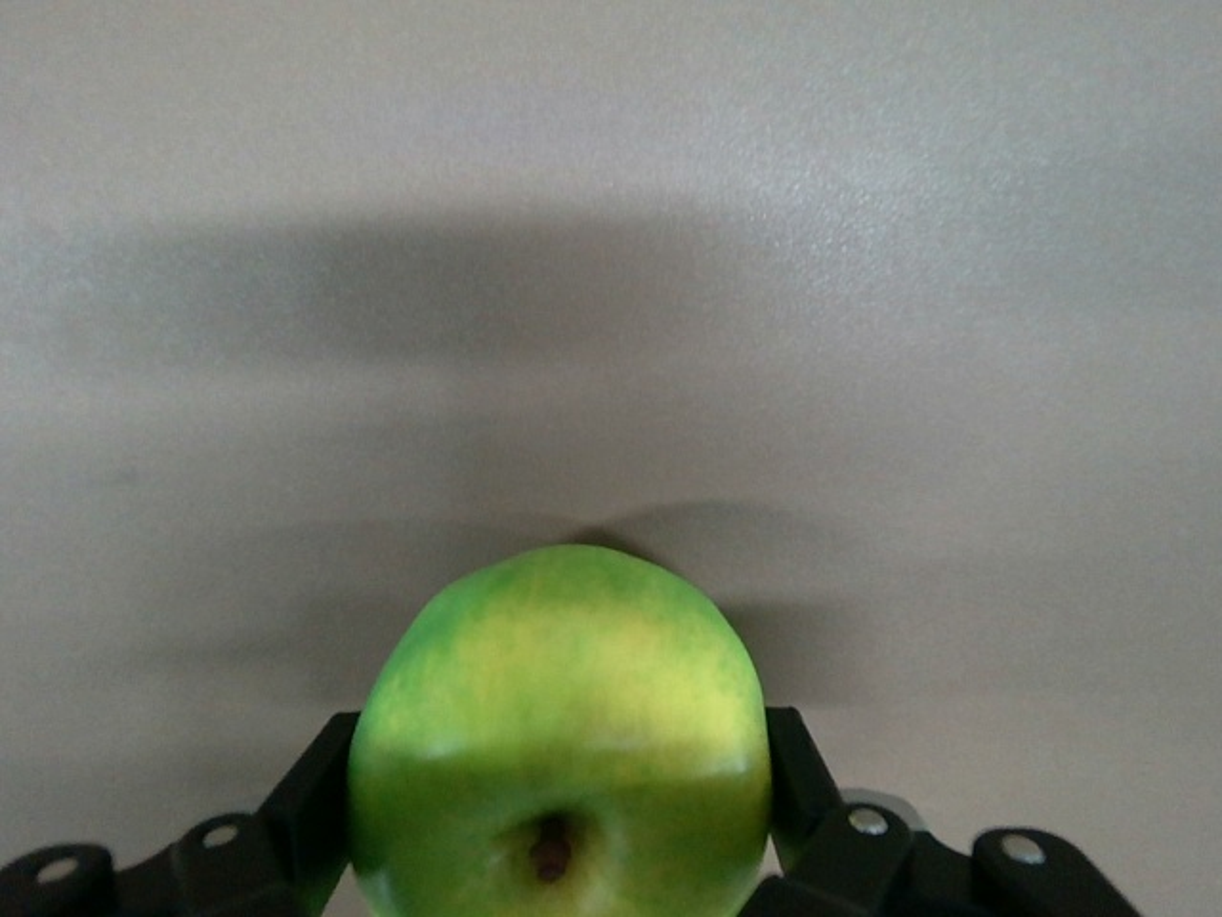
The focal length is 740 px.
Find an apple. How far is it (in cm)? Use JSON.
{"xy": [558, 755], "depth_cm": 11.6}
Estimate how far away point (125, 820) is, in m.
0.201
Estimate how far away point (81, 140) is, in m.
0.153
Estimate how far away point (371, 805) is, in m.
0.121
